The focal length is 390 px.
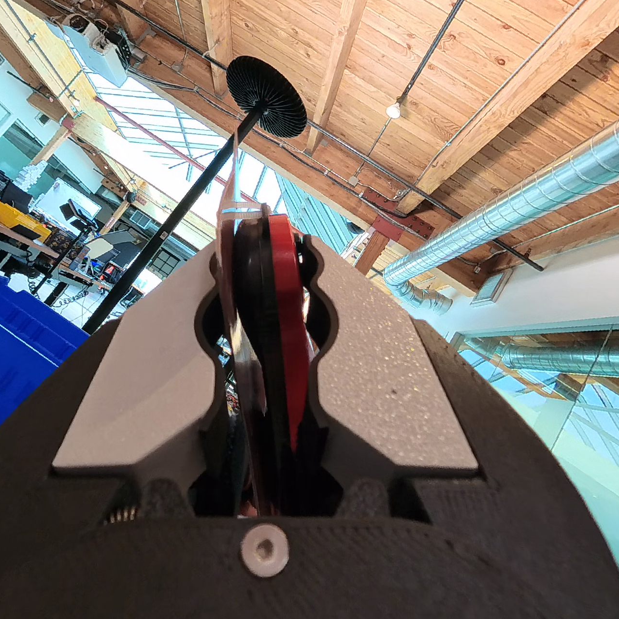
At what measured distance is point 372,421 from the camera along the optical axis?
7.3cm

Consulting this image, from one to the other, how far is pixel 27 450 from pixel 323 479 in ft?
0.241

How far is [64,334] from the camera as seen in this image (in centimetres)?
55.1

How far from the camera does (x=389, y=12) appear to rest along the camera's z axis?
2.670 meters

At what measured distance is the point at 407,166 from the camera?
4.076 metres

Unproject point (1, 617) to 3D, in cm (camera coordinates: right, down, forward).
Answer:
(-3.5, 3.4, 4.3)

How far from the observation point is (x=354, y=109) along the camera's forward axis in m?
3.718

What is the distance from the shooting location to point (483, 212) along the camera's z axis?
2.828m

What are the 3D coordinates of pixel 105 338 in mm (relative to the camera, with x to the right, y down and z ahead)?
(-46, 6, 84)

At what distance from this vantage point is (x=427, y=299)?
5067mm

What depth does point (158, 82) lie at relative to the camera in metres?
4.172

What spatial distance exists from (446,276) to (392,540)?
4.672 metres

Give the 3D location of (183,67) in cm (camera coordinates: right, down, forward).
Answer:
(-145.7, -279.7, 414.0)

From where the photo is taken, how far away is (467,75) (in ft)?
9.256

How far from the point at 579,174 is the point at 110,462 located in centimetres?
252.6
